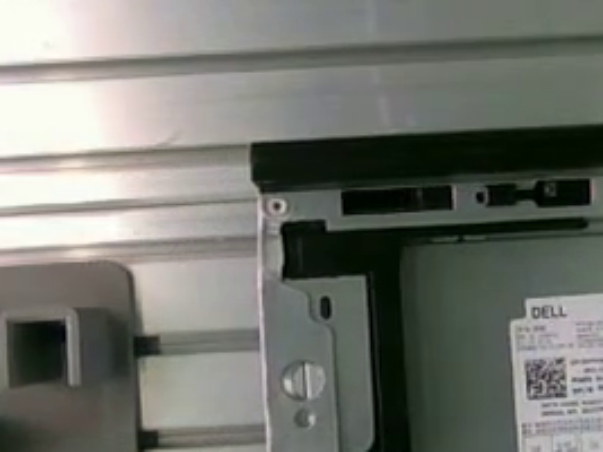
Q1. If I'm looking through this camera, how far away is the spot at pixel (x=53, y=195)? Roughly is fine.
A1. 39 centimeters

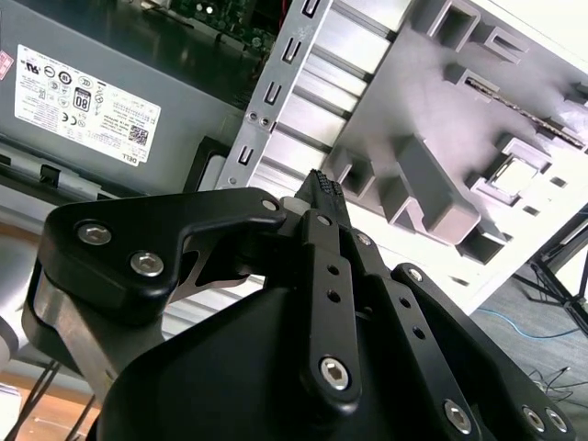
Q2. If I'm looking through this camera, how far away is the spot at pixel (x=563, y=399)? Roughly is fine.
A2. 201 centimeters

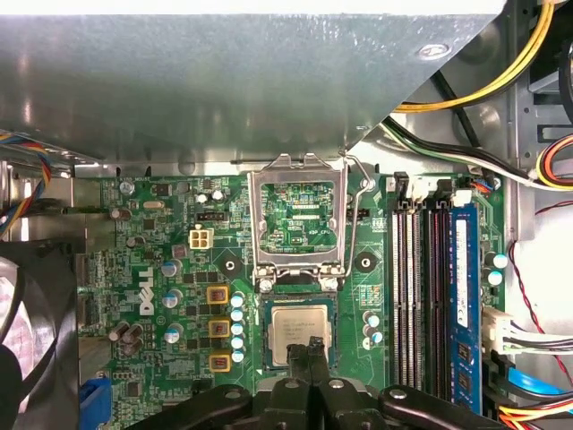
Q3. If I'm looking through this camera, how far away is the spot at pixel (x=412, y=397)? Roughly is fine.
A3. 10 centimeters

